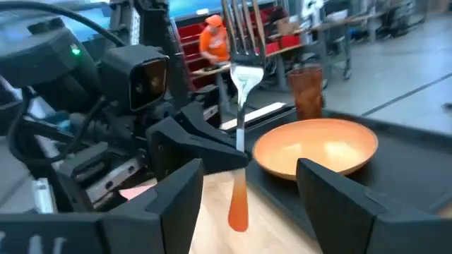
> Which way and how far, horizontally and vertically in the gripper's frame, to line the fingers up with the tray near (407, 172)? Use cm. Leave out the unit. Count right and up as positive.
(29.1, -14.8)
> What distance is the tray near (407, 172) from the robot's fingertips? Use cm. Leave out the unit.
40.0
